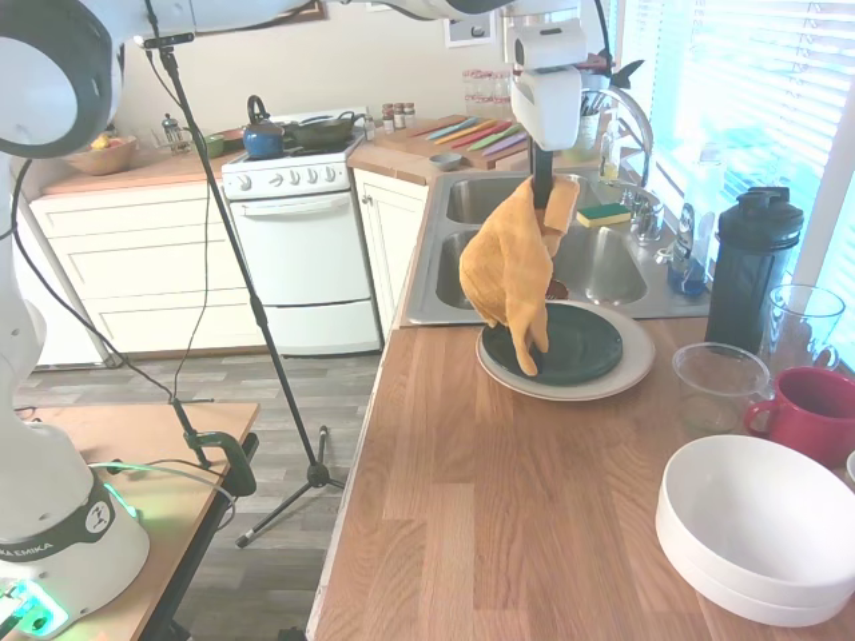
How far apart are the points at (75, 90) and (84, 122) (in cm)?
2.3
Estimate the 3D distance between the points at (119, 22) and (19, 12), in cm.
7.5
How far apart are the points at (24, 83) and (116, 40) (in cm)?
9.6
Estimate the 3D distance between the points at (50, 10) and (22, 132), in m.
0.086
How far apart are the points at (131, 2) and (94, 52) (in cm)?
5.7
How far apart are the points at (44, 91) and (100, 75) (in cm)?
4.3
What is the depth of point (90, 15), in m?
0.376
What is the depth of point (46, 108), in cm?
36.3
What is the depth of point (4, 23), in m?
0.341
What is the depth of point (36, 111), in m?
0.361
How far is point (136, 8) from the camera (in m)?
0.406
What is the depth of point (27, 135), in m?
0.369
